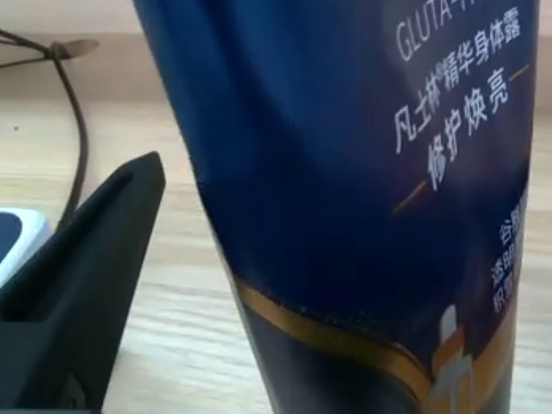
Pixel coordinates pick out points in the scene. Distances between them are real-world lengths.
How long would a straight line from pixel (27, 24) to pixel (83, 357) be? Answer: 53.2 cm
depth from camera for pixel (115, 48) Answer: 47.7 cm
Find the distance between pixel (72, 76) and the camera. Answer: 43.3 cm
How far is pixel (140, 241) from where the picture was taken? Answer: 11.1 cm
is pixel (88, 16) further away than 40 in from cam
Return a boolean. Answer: false
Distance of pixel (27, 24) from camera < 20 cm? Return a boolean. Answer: false
